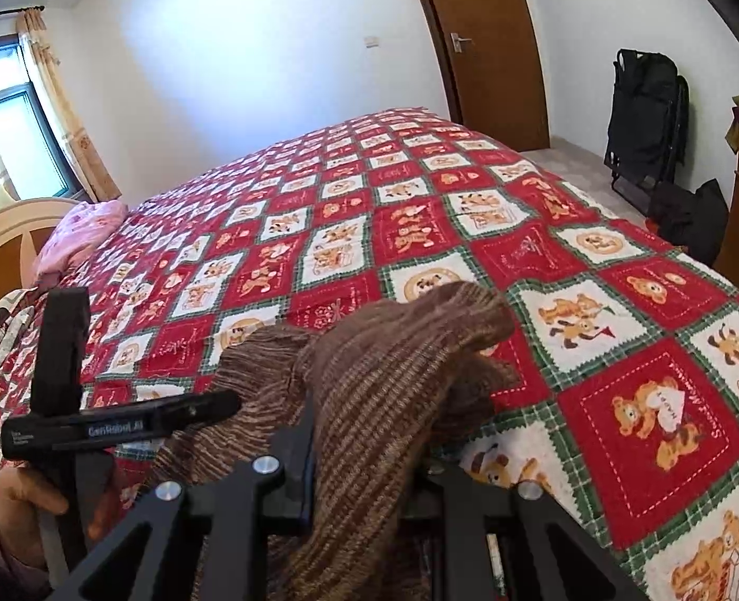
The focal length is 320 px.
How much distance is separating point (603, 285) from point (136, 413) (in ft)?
1.05

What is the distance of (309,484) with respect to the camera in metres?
0.07

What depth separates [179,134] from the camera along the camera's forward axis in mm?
1694

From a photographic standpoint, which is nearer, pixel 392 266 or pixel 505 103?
pixel 392 266

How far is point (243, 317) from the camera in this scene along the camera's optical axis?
313 mm

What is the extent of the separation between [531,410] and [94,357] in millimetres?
544

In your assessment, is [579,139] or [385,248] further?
[579,139]

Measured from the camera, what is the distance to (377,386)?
9.1 centimetres

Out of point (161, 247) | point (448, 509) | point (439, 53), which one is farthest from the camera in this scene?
point (439, 53)

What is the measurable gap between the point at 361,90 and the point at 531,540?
7.321 ft

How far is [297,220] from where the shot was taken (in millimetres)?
467

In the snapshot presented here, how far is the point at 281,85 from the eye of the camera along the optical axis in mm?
1670

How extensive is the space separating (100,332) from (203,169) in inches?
74.35

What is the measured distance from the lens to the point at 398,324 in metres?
0.11

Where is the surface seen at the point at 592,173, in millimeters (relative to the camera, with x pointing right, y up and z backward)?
(1415, 815, -1568)

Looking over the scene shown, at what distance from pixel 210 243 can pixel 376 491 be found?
1.764 ft

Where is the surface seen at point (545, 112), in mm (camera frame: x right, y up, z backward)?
(1335, 1417, -1853)

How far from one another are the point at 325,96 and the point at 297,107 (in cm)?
19.0

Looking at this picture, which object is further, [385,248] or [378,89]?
[378,89]

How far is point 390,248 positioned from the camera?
0.33 meters

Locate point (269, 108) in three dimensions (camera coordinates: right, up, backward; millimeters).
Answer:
(-614, 1250, -1750)

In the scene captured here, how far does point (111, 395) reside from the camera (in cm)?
28.0

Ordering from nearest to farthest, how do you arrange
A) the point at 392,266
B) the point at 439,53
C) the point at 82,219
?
the point at 392,266, the point at 82,219, the point at 439,53
